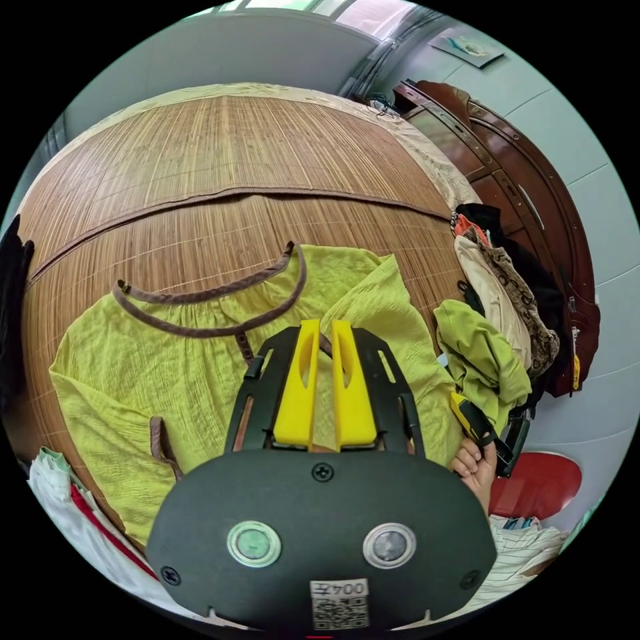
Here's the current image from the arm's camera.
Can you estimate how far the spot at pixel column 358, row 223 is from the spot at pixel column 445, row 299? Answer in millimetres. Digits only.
341
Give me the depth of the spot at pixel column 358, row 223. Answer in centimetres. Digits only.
41.0
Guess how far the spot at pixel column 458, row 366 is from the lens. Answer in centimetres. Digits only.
44.7
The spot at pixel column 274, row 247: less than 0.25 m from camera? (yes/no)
No.
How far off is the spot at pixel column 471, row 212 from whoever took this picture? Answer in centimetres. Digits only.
69.0
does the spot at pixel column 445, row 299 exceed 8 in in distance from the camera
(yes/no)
Yes.
